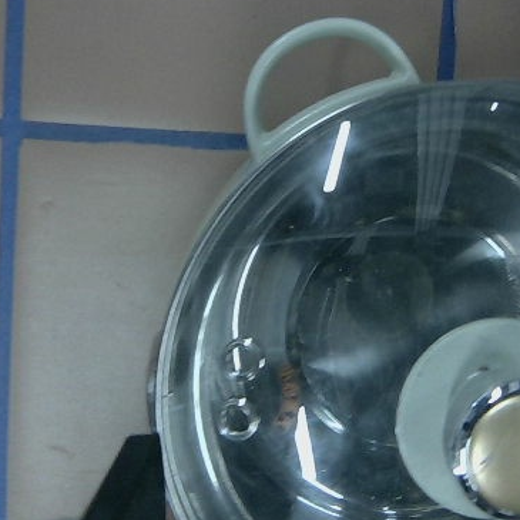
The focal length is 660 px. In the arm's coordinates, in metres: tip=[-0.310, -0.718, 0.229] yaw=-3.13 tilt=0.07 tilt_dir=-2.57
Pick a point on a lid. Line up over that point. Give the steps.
Lid: at (287, 342)
Spot straight below the gripper: (313, 300)
Gap right in the image ≈ -0.013 m
Gap up in the image ≈ -0.020 m
Image right, in the arm's axes = (cos(yaw), sin(yaw)) = (cos(-3.13), sin(-3.13)) = (-1.000, -0.012)
Image up, in the arm's axes = (-sin(yaw), cos(yaw)) = (0.012, -1.000)
Move = gap right * image right + gap up * image up = -0.013 * (-1.000, -0.012) + (-0.020) * (0.012, -1.000) = (0.013, 0.020) m
Target = tip + move = (-0.310, -0.718) + (0.013, 0.020) = (-0.297, -0.698) m
Length of the move = sqrt(0.013^2 + 0.020^2) = 0.024 m
Lined up to begin with (within 0.02 m)? 0.024 >= 0.02, so no
